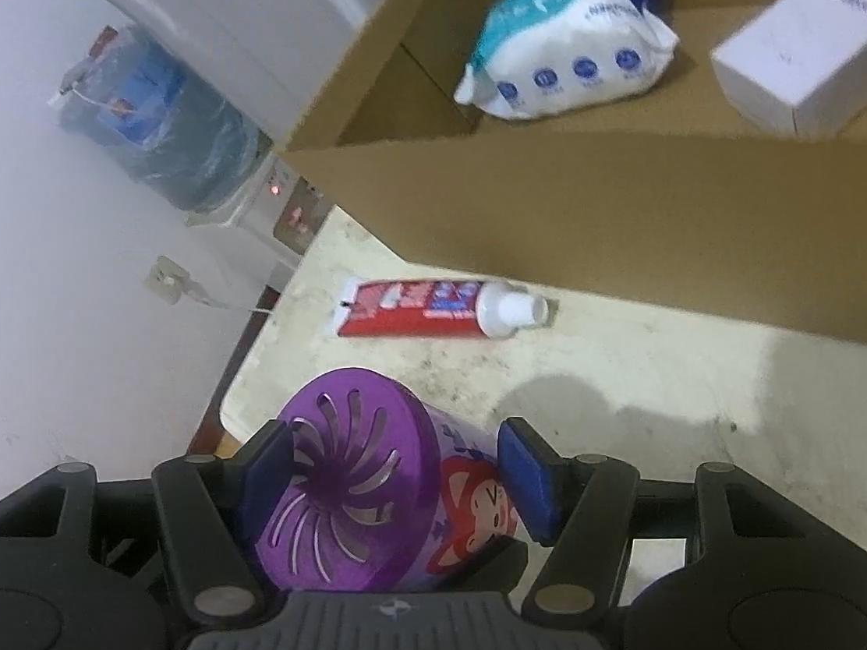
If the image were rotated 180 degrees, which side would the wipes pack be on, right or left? left
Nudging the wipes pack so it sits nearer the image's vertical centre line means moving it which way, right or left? left
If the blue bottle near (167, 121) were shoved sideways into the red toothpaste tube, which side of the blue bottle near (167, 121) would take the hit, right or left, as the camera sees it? right
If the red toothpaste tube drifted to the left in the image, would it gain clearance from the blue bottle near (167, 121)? no
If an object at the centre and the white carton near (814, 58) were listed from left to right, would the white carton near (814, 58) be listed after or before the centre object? after
